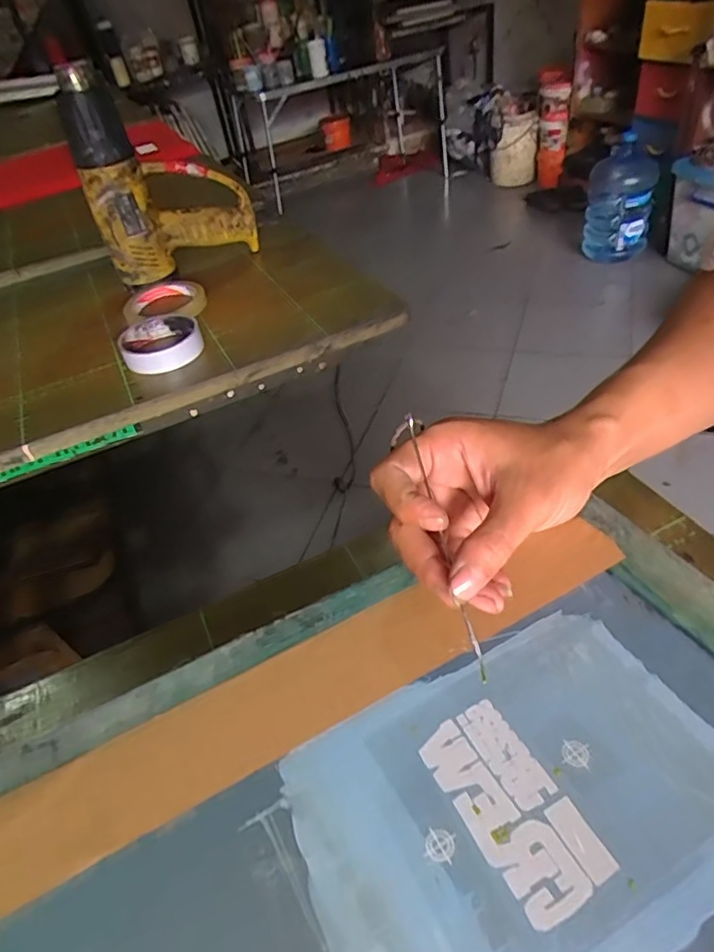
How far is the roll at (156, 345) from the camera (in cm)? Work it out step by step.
Endpoints: (118, 345), (204, 345)
True size ≈ 9.1 cm
Size in the image = 204 - 118 = 86 px
Focal length ≈ 590 px
Distance = focal length * true size / size in the image = 590 * 9.1 / 86 = 62.4 cm
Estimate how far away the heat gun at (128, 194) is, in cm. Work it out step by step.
Endpoints: (77, 60), (149, 285)
True size ≈ 28.7 cm
Size in the image = sqrt((149 - 77)^2 + (285 - 60)^2) = 236 px
Distance = focal length * true size / size in the image = 590 * 28.7 / 236 = 71.8 cm
